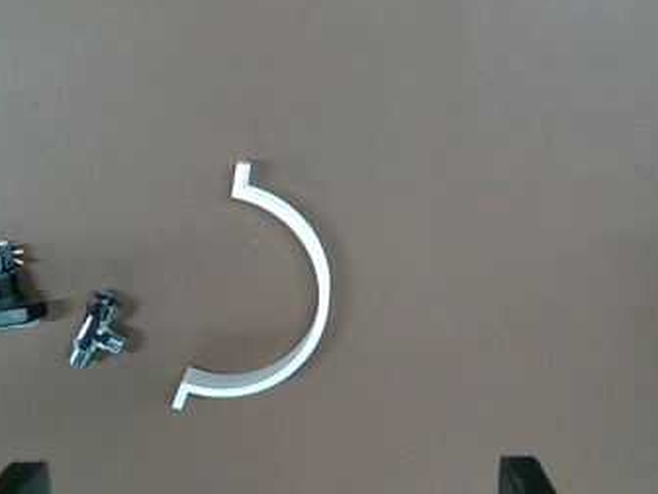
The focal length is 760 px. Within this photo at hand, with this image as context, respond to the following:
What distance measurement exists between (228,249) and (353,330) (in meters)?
0.11

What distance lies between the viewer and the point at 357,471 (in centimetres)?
61.3

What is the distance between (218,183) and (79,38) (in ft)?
0.48

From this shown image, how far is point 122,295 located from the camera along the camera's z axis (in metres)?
0.59

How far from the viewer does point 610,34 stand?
534mm

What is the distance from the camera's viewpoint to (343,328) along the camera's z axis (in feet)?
1.93

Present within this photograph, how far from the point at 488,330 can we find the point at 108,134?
323 mm

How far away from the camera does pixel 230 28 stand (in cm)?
54.2

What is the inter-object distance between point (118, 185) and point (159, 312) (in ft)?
0.34

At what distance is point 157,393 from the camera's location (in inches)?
23.81

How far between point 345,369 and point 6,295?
26.5 cm

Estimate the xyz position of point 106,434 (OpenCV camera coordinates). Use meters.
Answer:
(-0.177, 0.148, 0.614)

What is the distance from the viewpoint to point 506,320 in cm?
58.2

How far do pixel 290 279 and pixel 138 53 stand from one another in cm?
20.2

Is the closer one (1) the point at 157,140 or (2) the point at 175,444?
(1) the point at 157,140

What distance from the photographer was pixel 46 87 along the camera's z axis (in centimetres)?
55.6

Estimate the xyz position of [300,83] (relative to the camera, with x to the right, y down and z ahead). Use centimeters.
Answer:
(-2.1, -12.0, 54.9)

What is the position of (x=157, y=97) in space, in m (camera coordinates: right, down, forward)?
(-0.127, -0.111, 0.555)

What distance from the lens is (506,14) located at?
1.750 feet

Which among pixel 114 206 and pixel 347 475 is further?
pixel 347 475

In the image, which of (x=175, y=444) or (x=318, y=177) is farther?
(x=175, y=444)
